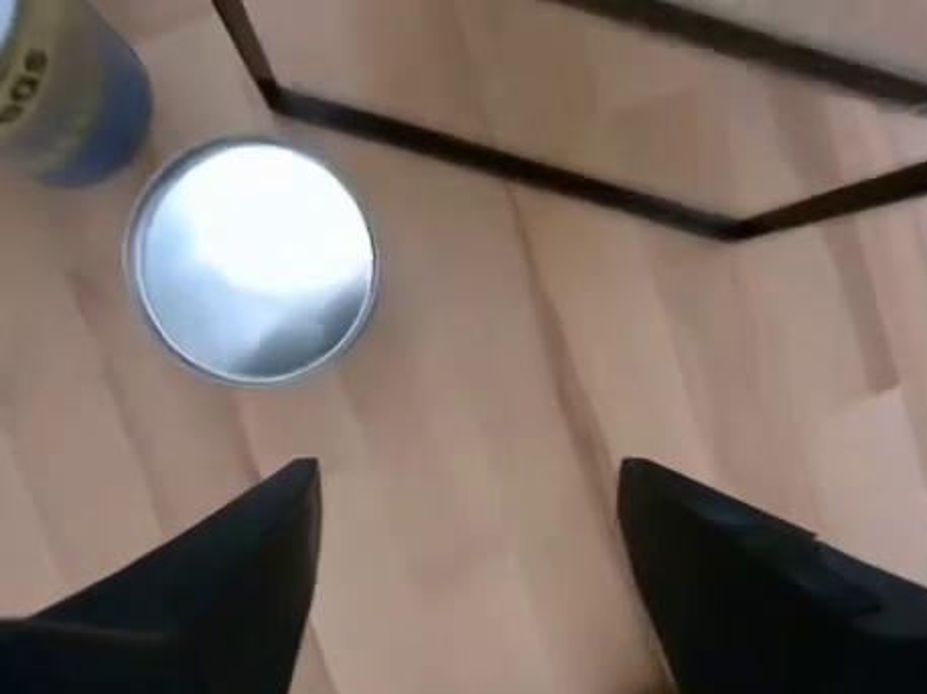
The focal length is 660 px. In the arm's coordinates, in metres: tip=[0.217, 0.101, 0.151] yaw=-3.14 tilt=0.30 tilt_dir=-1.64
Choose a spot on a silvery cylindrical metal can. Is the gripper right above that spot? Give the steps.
Silvery cylindrical metal can: pixel (9, 74)
Going straight down, the gripper lands at: (434, 390)
Gap right in the image: about -0.119 m
Gap up in the image: about 0.092 m
Image right, in the arm's axes = (cos(yaw), sin(yaw)) = (cos(-3.14), sin(-3.14)) = (-1.000, -0.002)
Image up, in the arm's axes = (-sin(yaw), cos(yaw)) = (0.002, -1.000)
Move = gap right * image right + gap up * image up = -0.119 * (-1.000, -0.002) + 0.092 * (0.002, -1.000) = (0.119, -0.092) m
New position = tip + move = (0.217, 0.101) + (0.119, -0.092) = (0.336, 0.009) m
Length of the move = sqrt(0.119^2 + (-0.092)^2) = 0.150 m
Lined up (within 0.02 m)? 0.150 >= 0.02, so no
